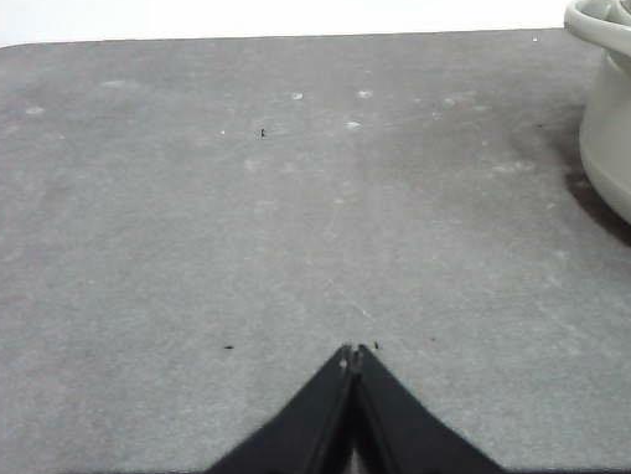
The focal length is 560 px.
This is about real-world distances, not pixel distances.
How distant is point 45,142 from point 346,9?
0.40 m

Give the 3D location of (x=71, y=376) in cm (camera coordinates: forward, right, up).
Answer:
(26.9, -11.3, -6.5)

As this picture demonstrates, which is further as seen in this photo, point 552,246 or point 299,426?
point 552,246

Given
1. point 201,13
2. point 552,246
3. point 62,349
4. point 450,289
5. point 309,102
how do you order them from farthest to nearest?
1. point 201,13
2. point 309,102
3. point 552,246
4. point 450,289
5. point 62,349

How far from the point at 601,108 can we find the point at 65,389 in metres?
0.33

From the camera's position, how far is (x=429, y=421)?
91 mm

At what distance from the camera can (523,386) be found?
250 millimetres

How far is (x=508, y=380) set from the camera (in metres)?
0.25

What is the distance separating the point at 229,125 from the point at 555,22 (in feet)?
1.56

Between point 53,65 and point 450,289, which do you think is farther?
point 53,65

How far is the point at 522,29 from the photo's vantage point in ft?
2.29

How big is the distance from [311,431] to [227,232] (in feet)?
0.92

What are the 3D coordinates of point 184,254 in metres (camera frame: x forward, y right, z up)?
(0.342, -0.078, -0.011)

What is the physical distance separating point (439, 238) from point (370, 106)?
0.700 ft

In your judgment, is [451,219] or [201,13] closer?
[451,219]

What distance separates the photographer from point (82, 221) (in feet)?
1.24

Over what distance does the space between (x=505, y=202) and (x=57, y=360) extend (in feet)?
0.92

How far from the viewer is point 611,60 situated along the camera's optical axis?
31.9 centimetres

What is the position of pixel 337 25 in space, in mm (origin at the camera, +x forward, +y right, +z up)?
(710, 28, 264)

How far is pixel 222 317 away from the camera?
29.7 centimetres

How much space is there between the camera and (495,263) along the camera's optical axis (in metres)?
0.32

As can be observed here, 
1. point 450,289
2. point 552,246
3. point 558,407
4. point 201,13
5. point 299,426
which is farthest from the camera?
point 201,13

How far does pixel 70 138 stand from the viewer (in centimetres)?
48.2
